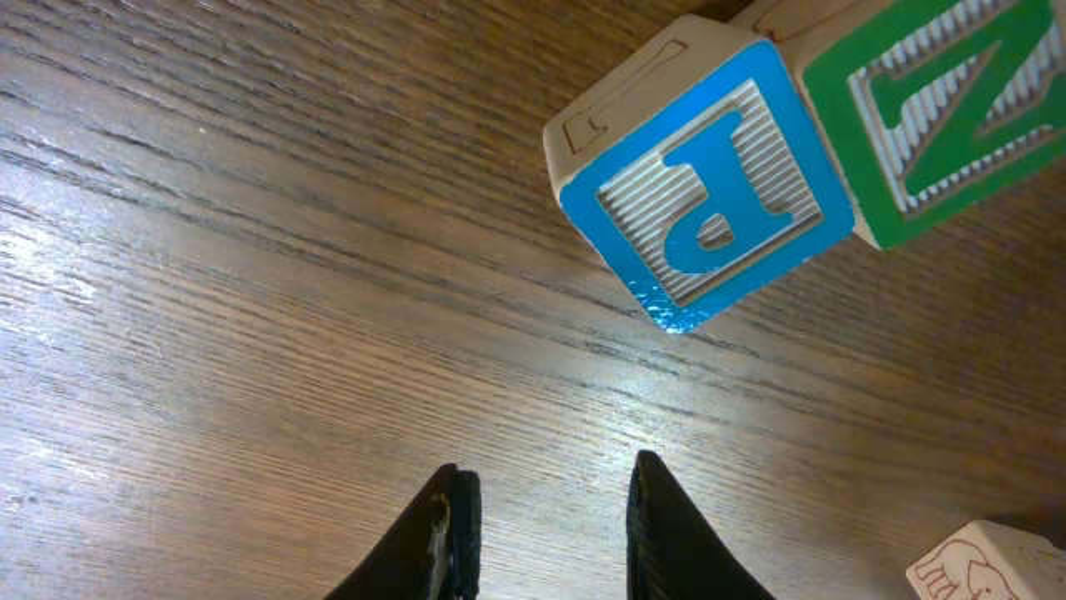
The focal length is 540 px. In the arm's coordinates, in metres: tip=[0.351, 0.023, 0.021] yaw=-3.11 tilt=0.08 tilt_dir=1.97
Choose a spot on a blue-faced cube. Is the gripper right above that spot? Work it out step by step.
Blue-faced cube: pixel (702, 194)
Where the gripper would land: (524, 378)
Gap right in the picture ≈ 0.022 m
Gap up in the picture ≈ 0.055 m
Picture right, in the arm's axes = (cos(yaw), sin(yaw)) = (cos(-3.11), sin(-3.11)) = (-1.000, -0.032)
Picture up, in the arm's axes = (-sin(yaw), cos(yaw)) = (0.032, -1.000)
Move = gap right × picture right + gap up × picture up = 0.022 × (-1.000, -0.032) + 0.055 × (0.032, -1.000) = (-0.020, -0.056) m
Target = tip + move = (0.351, 0.023) + (-0.020, -0.056) = (0.331, -0.033) m
Length of the move = √((-0.020)² + (-0.056)²) = 0.059 m
Lined up (within 0.02 m)? 0.059 ≥ 0.02, so no
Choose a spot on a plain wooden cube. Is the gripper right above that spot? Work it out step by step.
Plain wooden cube: pixel (993, 564)
Where the gripper would land: (524, 378)
Gap right in the picture ≈ 0.127 m
Gap up in the picture ≈ -0.057 m
Picture right, in the arm's axes = (cos(yaw), sin(yaw)) = (cos(-3.11), sin(-3.11)) = (-1.000, -0.032)
Picture up, in the arm's axes = (-sin(yaw), cos(yaw)) = (0.032, -1.000)
Move = gap right × picture right + gap up × picture up = 0.127 × (-1.000, -0.032) + (-0.057) × (0.032, -1.000) = (-0.129, 0.053) m
Target = tip + move = (0.351, 0.023) + (-0.129, 0.053) = (0.222, 0.076) m
Length of the move = √((-0.129)² + 0.053²) = 0.139 m
Lined up (within 0.02 m)? 0.139 ≥ 0.02, so no
